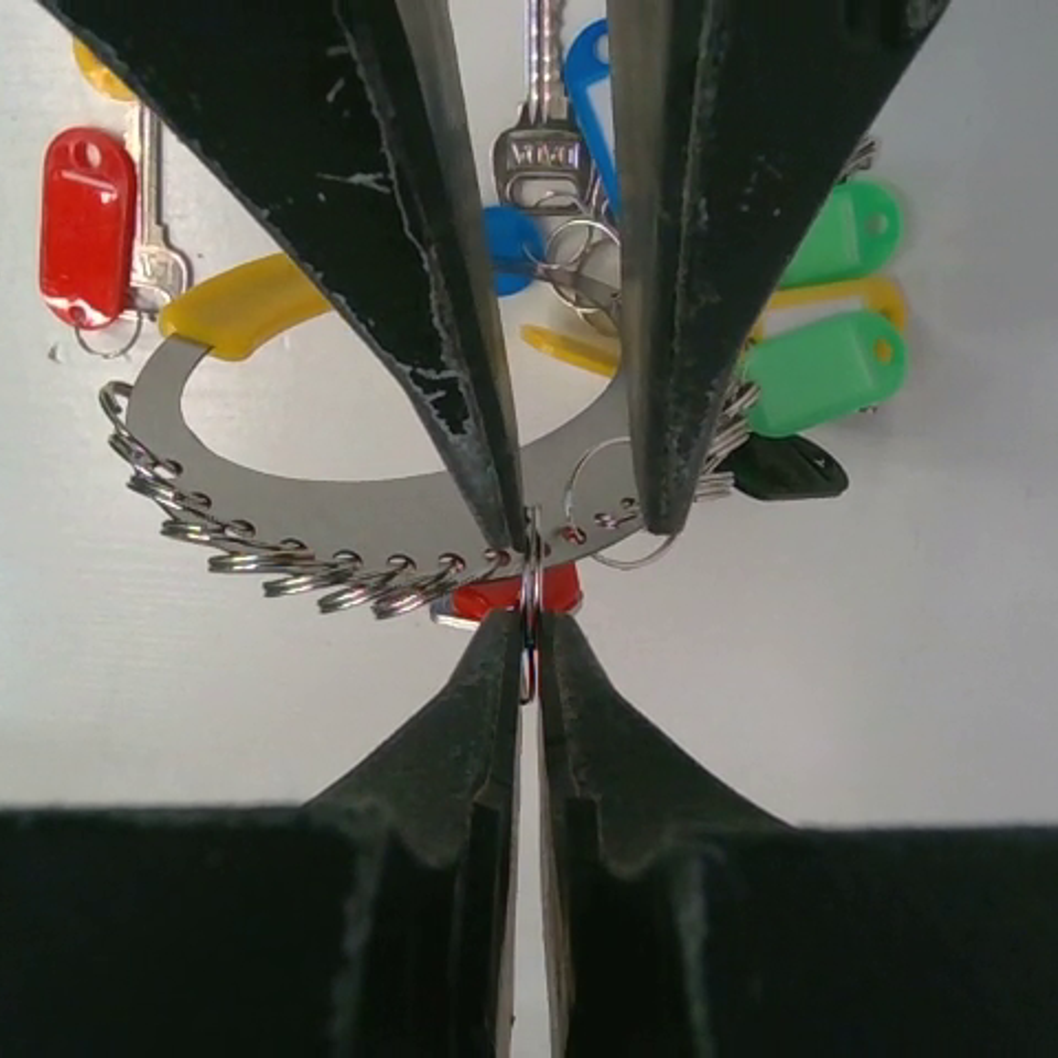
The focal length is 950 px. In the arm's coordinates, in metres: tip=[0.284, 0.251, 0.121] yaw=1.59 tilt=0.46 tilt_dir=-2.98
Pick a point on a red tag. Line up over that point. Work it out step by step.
Red tag: at (490, 596)
Going straight down, the gripper lands at: (561, 413)
Error right in the picture ≈ -0.006 m
Error up in the picture ≈ 0.007 m (measured parallel to the ground, though from here the point appears below the landing spot)
Picture right, in the arm's axes = (cos(yaw), sin(yaw)) = (cos(1.59), sin(1.59)) = (-0.019, 1.000)
Picture up, in the arm's axes = (-sin(yaw), cos(yaw)) = (-1.000, -0.019)
Move = error right × picture right + error up × picture up = -0.006 × (-0.019, 1.000) + 0.007 × (-1.000, -0.019) = (-0.007, -0.006) m
New position = tip + move = (0.284, 0.251) + (-0.007, -0.006) = (0.277, 0.245) m
Distance to move = √((-0.007)² + (-0.006)²) = 0.009 m
Lined up before the move (within 0.02 m)? 0.009 < 0.02, so yes
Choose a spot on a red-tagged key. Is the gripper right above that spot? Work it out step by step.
Red-tagged key: at (89, 175)
Going straight down, the gripper lands at: (561, 413)
Error right in the picture ≈ -0.114 m
Error up in the picture ≈ 0.059 m
Picture right, in the arm's axes = (cos(yaw), sin(yaw)) = (cos(1.59), sin(1.59)) = (-0.019, 1.000)
Picture up, in the arm's axes = (-sin(yaw), cos(yaw)) = (-1.000, -0.019)
Move = error right × picture right + error up × picture up = -0.114 × (-0.019, 1.000) + 0.059 × (-1.000, -0.019) = (-0.057, -0.115) m
New position = tip + move = (0.284, 0.251) + (-0.057, -0.115) = (0.227, 0.136) m
Distance to move = √((-0.057)² + (-0.115)²) = 0.128 m
Lined up (within 0.02 m)? 0.128 ≥ 0.02, so no
